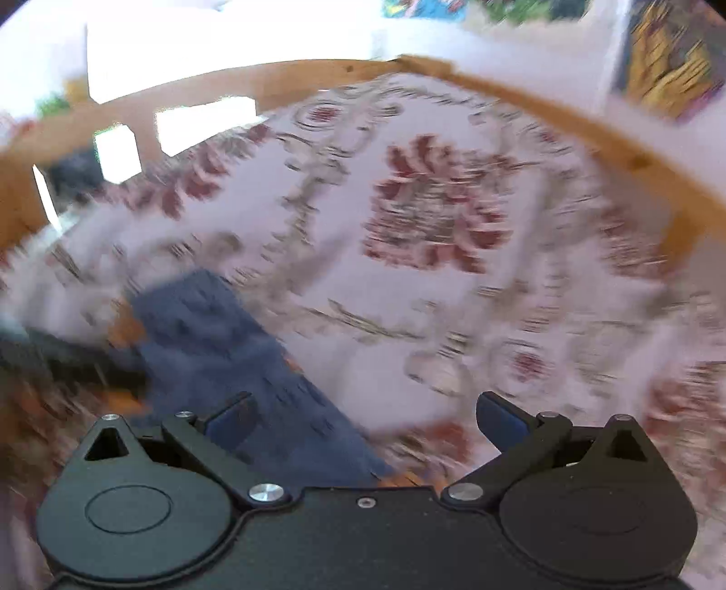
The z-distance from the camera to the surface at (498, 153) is 341 millimetres.
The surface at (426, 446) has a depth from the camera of 240 millimetres.
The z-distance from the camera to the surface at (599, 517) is 42 millimetres.
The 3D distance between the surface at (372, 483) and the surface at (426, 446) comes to 55 millimetres.
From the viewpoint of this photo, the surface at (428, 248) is 331 millimetres away.
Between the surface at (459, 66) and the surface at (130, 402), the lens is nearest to the surface at (130, 402).
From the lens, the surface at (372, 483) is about 207 millimetres away.
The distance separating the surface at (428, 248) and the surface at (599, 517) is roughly 307 millimetres.
